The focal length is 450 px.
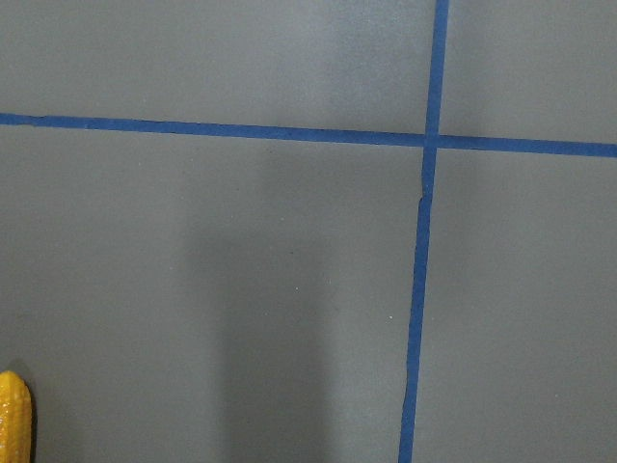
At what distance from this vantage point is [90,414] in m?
0.379

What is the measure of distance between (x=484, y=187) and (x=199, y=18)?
26.7cm

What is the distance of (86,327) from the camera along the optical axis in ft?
1.245

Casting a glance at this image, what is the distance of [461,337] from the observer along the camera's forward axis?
345 mm

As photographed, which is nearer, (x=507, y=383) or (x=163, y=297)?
(x=507, y=383)

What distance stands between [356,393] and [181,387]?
0.144m

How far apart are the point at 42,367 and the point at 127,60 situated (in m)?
0.273

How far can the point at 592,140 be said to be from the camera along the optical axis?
33.4cm

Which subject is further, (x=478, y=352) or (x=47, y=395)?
(x=47, y=395)

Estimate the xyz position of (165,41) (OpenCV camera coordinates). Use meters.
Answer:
(-0.120, -0.156, 0.370)

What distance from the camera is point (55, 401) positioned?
1.256 feet

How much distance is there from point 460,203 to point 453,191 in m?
0.010

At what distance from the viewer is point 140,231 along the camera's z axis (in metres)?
0.373

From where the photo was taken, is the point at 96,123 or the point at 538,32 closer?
the point at 538,32

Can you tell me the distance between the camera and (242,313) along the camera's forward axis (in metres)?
0.364

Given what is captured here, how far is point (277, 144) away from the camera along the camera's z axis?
0.360 metres

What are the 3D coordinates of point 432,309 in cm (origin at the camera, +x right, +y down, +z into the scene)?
(9.6, 6.2, 34.7)

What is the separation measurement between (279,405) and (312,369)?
0.041 m

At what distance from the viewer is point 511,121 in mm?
340

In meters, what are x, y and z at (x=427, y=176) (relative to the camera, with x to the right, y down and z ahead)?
(0.091, -0.042, 0.346)

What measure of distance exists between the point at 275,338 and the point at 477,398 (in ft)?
0.539
